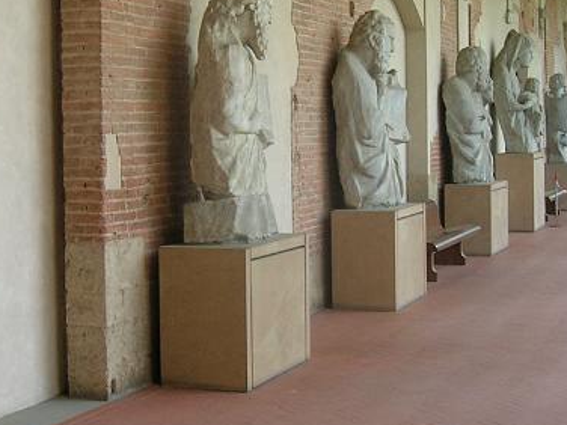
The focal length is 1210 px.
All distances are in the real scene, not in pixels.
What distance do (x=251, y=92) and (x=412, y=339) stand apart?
260 cm

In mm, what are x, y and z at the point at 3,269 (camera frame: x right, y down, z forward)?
(-1694, 342, 7337)

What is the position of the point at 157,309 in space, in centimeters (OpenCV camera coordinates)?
(-85, 66, 822)

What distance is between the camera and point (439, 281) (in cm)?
1336

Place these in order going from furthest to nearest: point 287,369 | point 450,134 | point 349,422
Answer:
point 450,134
point 287,369
point 349,422

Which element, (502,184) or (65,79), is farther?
(502,184)

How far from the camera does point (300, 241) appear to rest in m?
8.72

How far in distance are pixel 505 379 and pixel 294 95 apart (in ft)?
12.4

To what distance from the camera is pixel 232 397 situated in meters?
7.77

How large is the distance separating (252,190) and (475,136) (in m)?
8.67

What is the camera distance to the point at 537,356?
894cm

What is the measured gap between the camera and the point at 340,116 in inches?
456

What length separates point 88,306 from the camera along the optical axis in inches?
303

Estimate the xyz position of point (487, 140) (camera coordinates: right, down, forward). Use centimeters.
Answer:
(292, -102, 1733)

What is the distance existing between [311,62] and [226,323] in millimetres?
4104

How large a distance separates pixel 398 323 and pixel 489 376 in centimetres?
230

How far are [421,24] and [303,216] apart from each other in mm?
5596

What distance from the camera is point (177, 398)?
775 cm

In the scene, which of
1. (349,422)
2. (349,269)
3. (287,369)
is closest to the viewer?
(349,422)

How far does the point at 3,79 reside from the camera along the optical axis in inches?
287

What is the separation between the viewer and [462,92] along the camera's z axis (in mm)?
16584

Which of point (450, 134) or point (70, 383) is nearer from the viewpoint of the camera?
point (70, 383)

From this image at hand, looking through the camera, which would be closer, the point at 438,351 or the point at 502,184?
the point at 438,351
